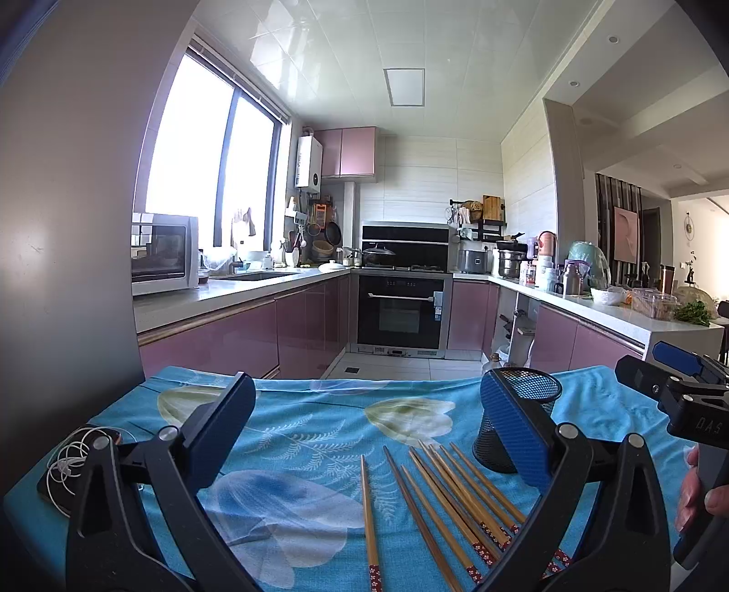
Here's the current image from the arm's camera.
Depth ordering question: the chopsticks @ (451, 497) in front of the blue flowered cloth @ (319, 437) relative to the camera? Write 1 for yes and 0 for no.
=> 1
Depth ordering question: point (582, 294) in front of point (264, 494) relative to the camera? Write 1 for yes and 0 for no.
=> 0
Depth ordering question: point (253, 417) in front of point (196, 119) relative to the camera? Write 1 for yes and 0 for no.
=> 1
